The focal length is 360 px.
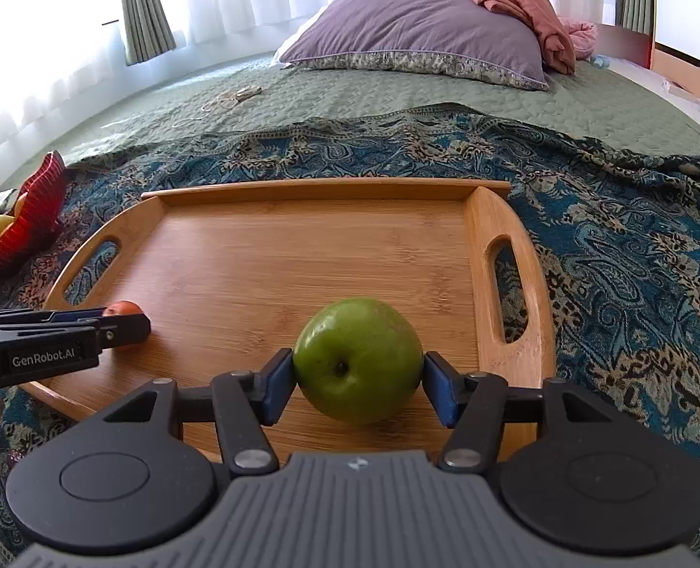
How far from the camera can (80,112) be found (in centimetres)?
105.7

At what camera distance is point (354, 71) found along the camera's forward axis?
77.3cm

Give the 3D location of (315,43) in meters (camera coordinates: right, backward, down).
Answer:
(-0.094, -0.774, -0.617)

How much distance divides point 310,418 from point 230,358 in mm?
65

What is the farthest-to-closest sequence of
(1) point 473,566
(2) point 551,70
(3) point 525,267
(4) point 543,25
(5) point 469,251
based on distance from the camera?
(2) point 551,70 → (4) point 543,25 → (5) point 469,251 → (3) point 525,267 → (1) point 473,566

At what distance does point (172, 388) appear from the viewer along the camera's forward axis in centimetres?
8.2

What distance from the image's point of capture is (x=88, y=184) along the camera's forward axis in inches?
19.33

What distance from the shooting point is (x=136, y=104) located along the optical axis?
1.058 metres

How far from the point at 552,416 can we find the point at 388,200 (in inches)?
9.99

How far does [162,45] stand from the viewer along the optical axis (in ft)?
3.954

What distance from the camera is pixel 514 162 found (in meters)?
0.345

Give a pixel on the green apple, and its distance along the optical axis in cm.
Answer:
(359, 360), 11.8 cm

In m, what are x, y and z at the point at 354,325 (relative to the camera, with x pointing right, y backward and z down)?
(0.001, -0.121, 0.014)

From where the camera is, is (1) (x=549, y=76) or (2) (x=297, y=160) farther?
(1) (x=549, y=76)

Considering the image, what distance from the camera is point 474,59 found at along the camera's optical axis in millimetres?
604

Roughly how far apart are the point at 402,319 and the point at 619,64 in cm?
147.1

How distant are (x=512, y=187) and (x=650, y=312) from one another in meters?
0.168

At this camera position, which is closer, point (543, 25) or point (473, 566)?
point (473, 566)
